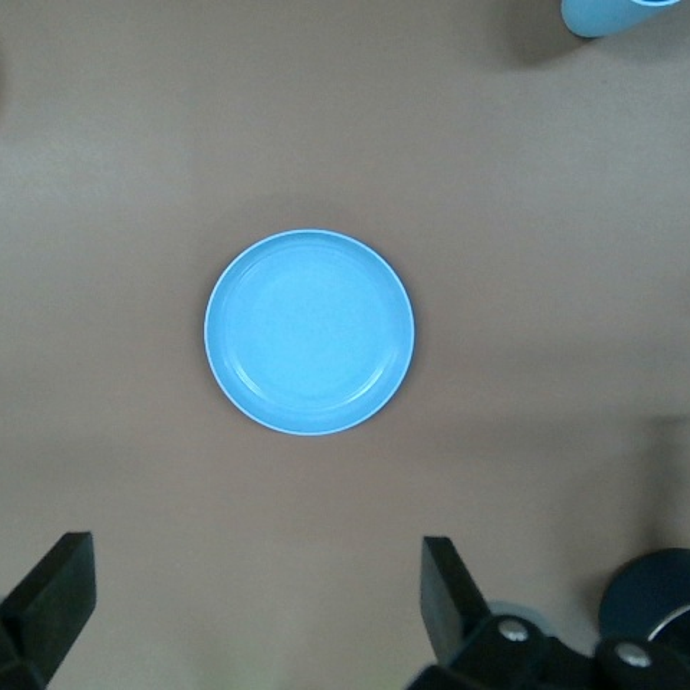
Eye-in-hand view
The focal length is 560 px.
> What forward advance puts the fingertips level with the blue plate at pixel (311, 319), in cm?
38.2 centimeters
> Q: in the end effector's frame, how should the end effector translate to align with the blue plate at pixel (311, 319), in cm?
2.5 centimeters to the right and 4.2 centimeters up
